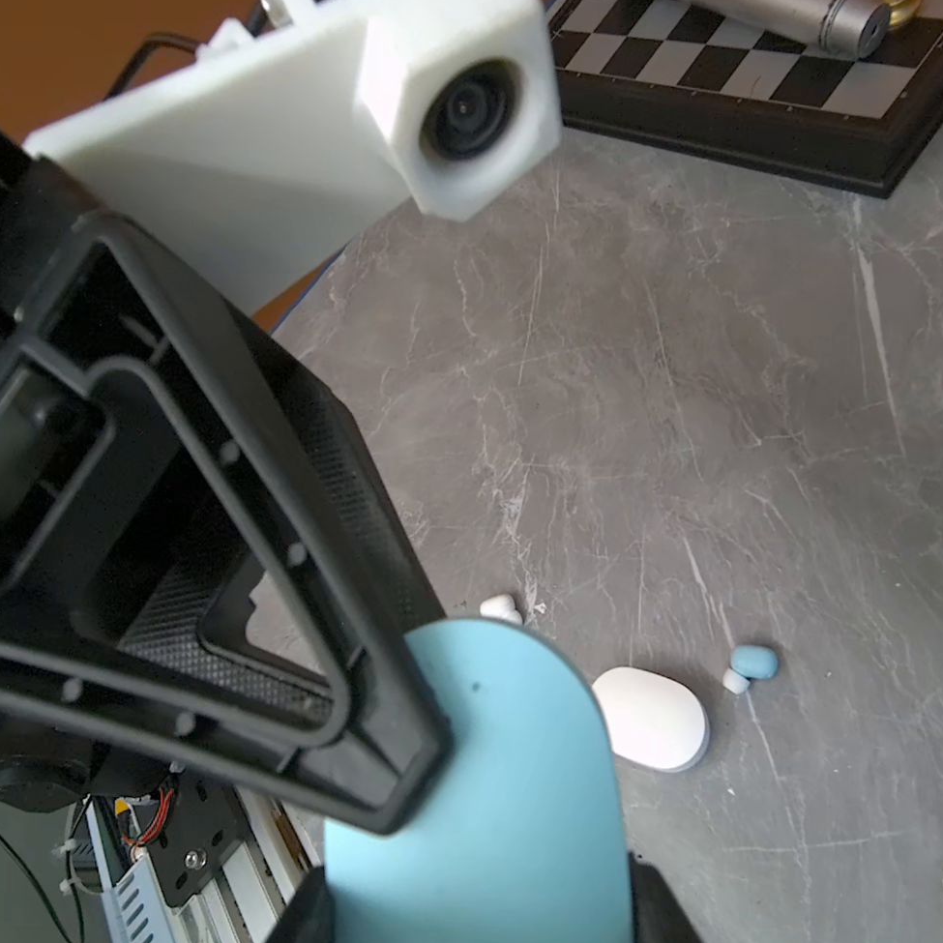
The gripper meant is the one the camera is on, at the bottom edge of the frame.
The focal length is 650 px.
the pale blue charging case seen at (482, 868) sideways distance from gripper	Left by 0.1 centimetres
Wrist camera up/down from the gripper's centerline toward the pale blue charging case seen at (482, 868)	Up
